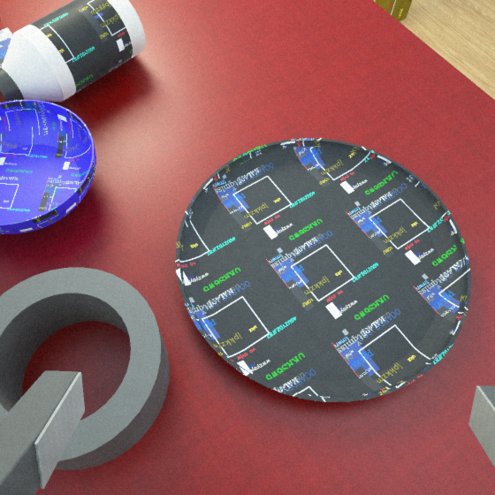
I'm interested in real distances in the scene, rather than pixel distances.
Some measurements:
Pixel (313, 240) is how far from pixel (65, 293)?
17.7 cm.

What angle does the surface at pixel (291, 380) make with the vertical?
64°.

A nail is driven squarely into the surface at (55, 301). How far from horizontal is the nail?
0°.

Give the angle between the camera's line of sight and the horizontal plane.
61°.

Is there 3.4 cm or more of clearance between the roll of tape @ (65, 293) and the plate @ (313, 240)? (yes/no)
No.

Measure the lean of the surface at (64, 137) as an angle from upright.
45°.

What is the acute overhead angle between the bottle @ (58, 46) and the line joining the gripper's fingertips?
49°.

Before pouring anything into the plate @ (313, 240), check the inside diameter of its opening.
20.4 cm.

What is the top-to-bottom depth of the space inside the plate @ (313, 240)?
1.2 cm.

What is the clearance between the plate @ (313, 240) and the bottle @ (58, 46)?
14.0 cm.

